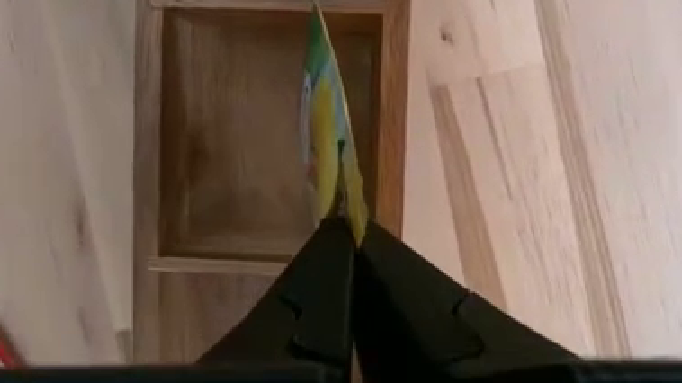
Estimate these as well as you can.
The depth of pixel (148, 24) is sixteen centimetres.
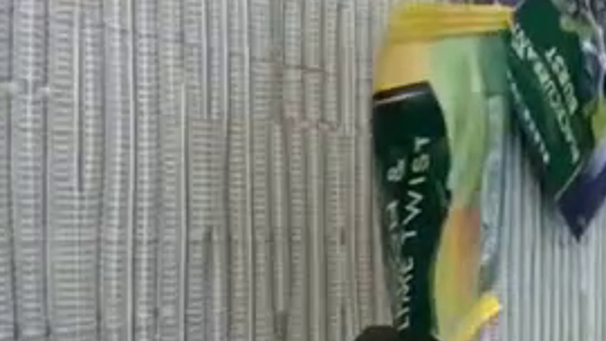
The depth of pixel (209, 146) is eleven centimetres.
